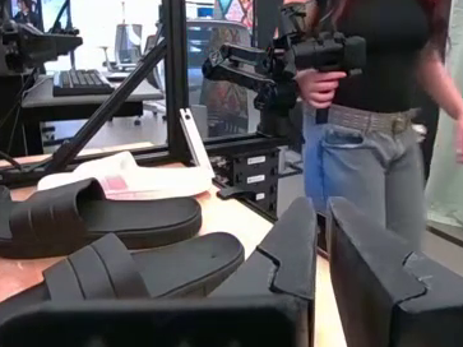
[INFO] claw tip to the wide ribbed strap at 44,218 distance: 44 cm
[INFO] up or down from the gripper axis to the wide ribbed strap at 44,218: down
